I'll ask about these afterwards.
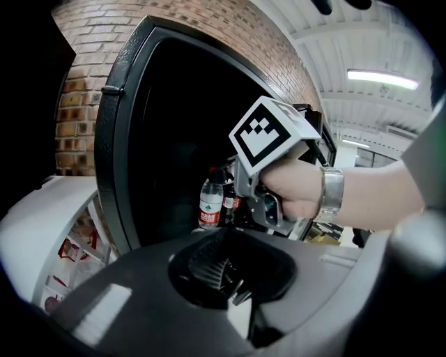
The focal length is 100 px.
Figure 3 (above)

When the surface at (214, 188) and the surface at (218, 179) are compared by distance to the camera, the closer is the surface at (218, 179).
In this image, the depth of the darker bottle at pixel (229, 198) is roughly 28.8 cm.
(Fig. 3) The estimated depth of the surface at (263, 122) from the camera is 9.3 cm.
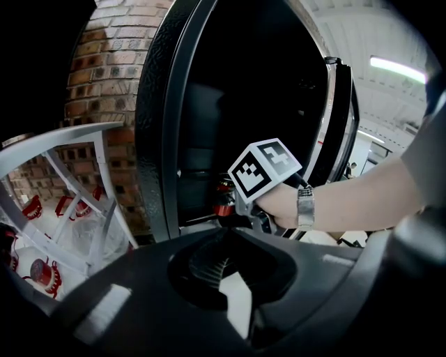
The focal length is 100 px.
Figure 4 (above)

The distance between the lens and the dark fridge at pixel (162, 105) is 6.0 cm.
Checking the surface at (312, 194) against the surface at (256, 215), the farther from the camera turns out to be the surface at (256, 215).
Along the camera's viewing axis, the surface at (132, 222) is 43.9 cm out.
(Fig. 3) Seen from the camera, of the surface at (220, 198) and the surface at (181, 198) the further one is the surface at (181, 198).
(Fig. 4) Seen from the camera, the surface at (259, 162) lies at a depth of 13.1 cm.
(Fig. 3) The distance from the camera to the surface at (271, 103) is 8.4 cm.
